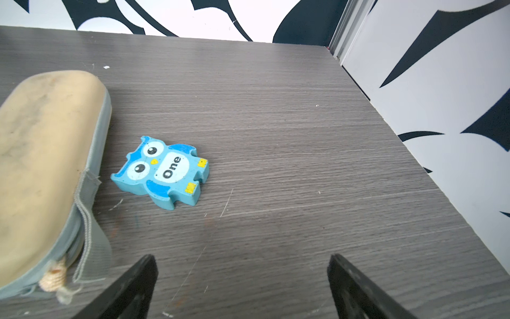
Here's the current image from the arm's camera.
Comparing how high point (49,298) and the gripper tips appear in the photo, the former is lower.
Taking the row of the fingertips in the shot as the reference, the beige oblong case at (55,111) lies above it.
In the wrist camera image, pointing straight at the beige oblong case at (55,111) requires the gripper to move up.
